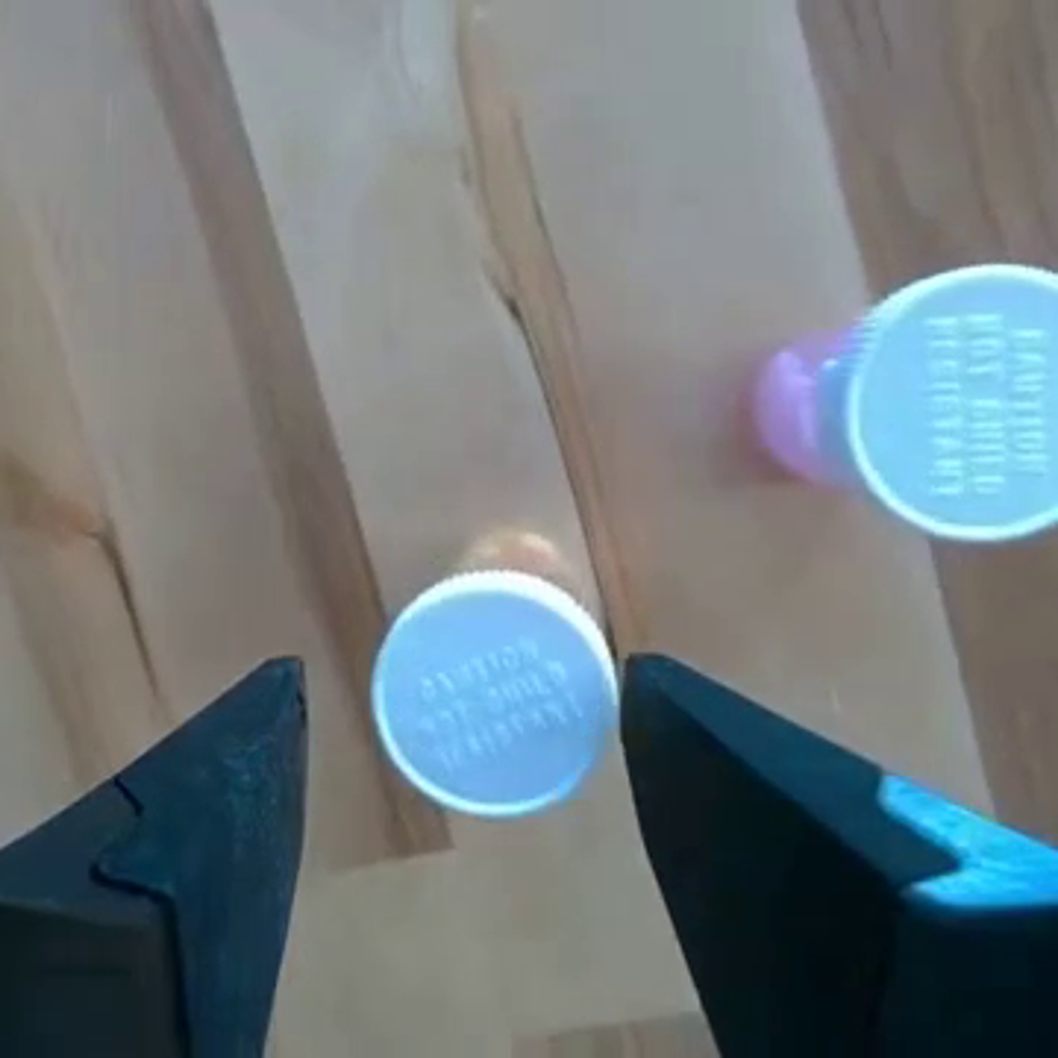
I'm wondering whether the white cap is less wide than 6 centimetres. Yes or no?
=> yes
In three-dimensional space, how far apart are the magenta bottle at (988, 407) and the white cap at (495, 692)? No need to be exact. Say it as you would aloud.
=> six centimetres
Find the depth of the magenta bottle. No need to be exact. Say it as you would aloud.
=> nine centimetres
